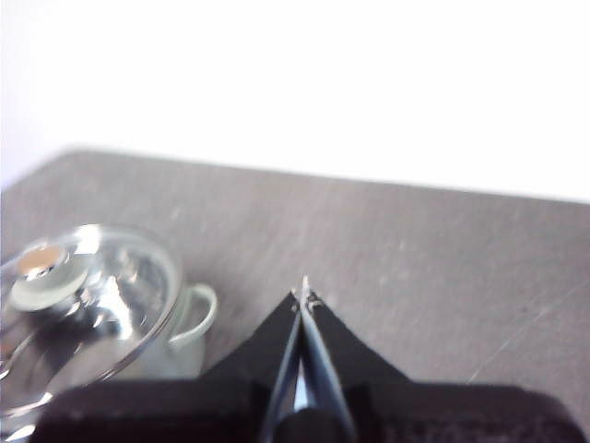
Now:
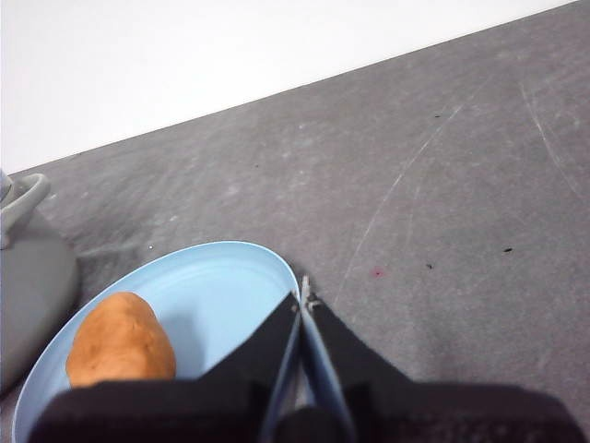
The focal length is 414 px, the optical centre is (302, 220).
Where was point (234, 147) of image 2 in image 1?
[339, 239]
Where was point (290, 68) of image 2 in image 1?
[407, 166]
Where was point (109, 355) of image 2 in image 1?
out of view
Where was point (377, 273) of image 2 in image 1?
out of view
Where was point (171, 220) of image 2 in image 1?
hidden
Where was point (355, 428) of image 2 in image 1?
on the gripper
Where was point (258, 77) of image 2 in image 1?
[375, 162]
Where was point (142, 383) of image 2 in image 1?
on the gripper
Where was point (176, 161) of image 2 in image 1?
[286, 229]
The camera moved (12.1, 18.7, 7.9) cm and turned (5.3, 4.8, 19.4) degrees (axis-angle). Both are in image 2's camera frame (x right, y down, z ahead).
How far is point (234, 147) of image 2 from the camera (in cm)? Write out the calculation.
Match in image 1: (339, 239)
Lens distortion: small
Without the rotation = (339, 239) rotated by (-5.3, -4.8, -19.4) degrees = (316, 269)
Shift in y = 269 - 147 = 122 px
Pixels from centre = 269 - 220 = 49 px
Depth = (focal length * move down - pixels from centre * move ahead) / shift = (414 * 18.7 - 49 * 7.9) / 122 = (7741.8 - 387.1) / 122 = 7354.7 / 122 = 60.3 cm
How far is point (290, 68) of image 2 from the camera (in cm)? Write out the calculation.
Match in image 1: (407, 166)
Lens distortion: small
Without the rotation = (407, 166) rotated by (-5.3, -4.8, -19.4) degrees = (354, 179)
Shift in y = 179 - 68 = 111 px
Pixels from centre = 179 - 220 = -41 px
Depth = (focal length * move down - pixels from centre * move ahead) / shift = (414 * 18.7 - (-41) * 7.9) / 111 = (7741.8 - (-323.9)) / 111 = 8065.7 / 111 = 72.7 cm
